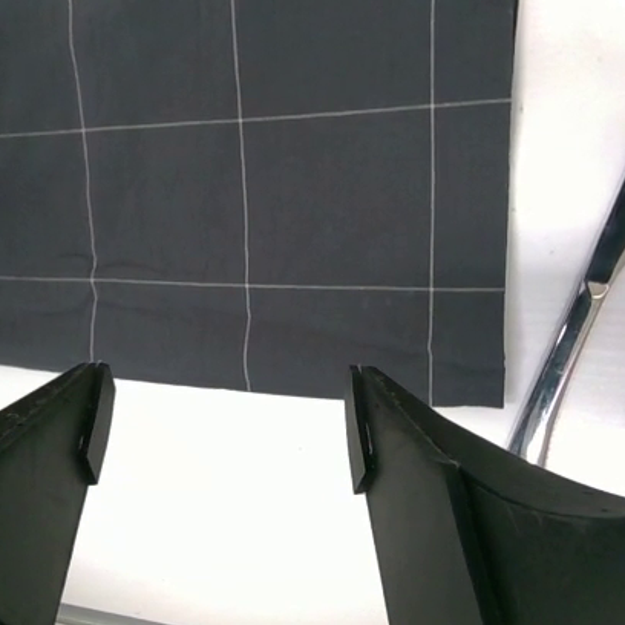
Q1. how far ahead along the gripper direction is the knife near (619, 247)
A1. roughly 12 centimeters

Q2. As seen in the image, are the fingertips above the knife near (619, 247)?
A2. no

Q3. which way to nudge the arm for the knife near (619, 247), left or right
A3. right

